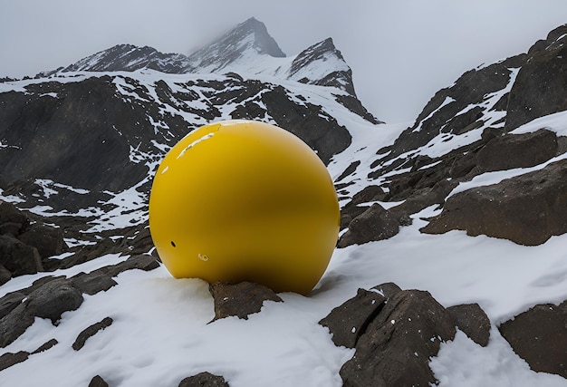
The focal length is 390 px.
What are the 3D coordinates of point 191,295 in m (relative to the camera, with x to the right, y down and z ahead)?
(-1.37, 1.52, 5.75)

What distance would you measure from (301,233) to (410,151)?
1588 inches

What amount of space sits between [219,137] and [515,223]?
444cm

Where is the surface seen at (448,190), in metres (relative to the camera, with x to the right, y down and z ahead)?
(4.18, -0.07, 9.77)

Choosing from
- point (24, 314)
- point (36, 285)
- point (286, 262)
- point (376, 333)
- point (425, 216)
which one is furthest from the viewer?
point (36, 285)

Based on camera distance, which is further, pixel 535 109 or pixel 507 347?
pixel 535 109

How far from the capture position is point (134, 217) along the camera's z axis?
42.2 metres

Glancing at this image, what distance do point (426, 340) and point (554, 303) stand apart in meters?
1.33

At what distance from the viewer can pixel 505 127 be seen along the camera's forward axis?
19734mm

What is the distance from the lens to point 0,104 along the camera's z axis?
63750 mm

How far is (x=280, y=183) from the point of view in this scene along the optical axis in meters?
5.30

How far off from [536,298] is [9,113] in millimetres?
77697

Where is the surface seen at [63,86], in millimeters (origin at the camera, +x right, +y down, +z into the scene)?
(-38159, -18568, 67062)

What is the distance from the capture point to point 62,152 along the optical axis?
207ft

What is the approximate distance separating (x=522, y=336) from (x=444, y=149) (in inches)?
1265

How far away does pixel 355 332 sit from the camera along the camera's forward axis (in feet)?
14.0

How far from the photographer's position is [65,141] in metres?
64.1

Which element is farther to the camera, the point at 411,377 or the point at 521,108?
the point at 521,108

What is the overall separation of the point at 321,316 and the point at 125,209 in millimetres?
47161

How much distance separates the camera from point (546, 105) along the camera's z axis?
18.1m

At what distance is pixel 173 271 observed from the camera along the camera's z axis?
6.29m

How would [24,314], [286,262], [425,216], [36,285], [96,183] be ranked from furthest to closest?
1. [96,183]
2. [36,285]
3. [425,216]
4. [24,314]
5. [286,262]

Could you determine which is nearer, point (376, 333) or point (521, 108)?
point (376, 333)
